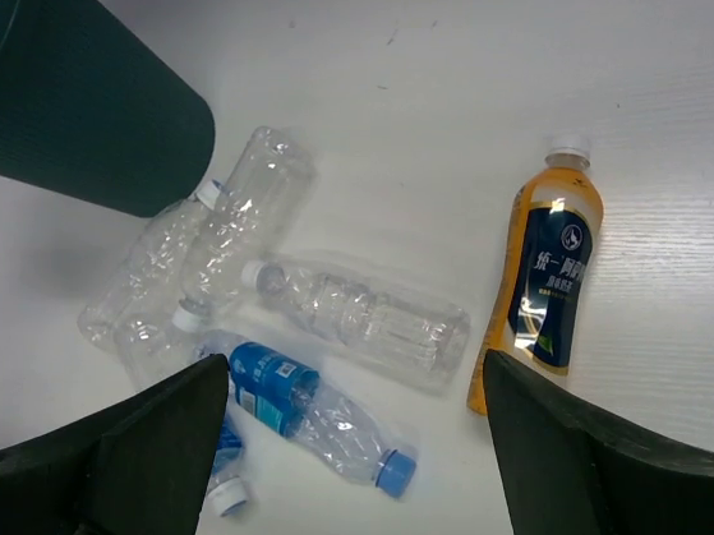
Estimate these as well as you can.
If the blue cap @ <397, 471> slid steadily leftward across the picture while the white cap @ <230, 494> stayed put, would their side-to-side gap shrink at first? Yes
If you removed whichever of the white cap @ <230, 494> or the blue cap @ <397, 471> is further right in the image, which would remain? The white cap
